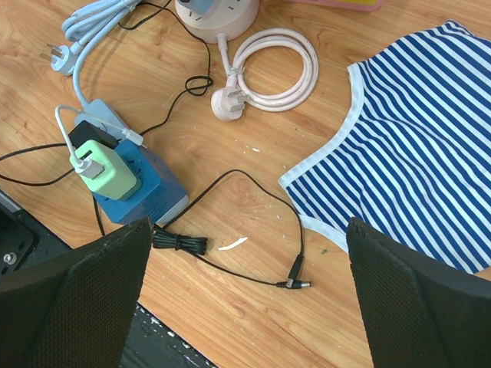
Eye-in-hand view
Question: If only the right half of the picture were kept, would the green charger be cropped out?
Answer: yes

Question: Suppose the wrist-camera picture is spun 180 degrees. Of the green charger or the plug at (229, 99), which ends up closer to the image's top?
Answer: the green charger

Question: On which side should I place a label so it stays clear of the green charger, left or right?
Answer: right

